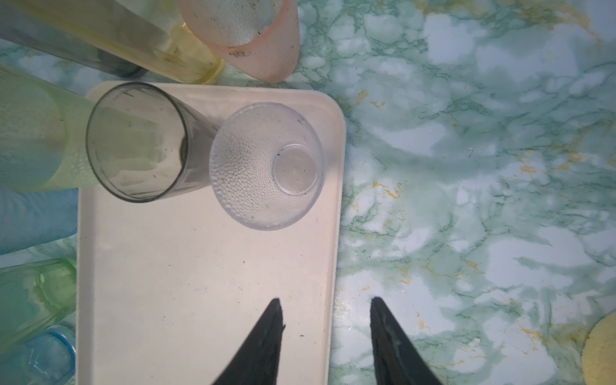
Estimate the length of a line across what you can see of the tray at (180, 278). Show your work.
Physical size ≈ 26.8 cm
Edge pixels: (79, 232), (337, 244)
Size in the image = sqrt((337 - 79)^2 + (244 - 232)^2) = 258 px
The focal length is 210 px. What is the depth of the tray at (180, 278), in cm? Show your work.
Depth = focal length * physical size / size in the image = 210 * 26.8 / 258 = 21.8 cm
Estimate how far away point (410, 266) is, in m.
0.21
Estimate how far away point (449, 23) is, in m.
0.20
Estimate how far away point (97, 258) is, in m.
0.23
